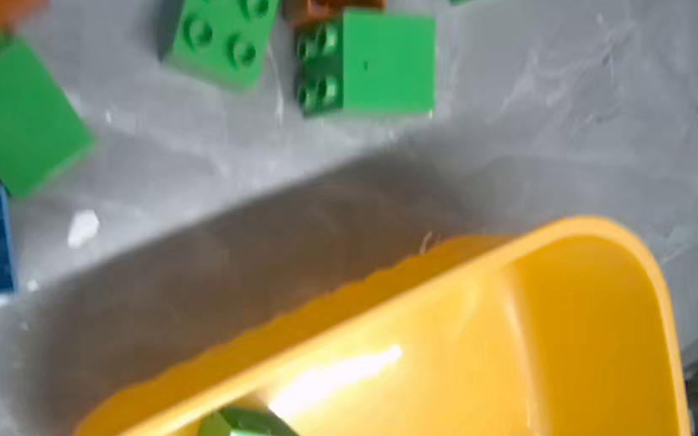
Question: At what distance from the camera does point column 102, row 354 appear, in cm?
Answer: 19.4 cm

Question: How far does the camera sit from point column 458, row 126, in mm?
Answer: 268 mm

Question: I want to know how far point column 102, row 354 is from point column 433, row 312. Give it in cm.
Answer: 14.4 cm

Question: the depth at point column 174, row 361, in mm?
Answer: 207 mm

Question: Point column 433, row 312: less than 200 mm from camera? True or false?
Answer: False

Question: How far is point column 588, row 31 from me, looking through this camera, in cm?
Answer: 30.3 cm

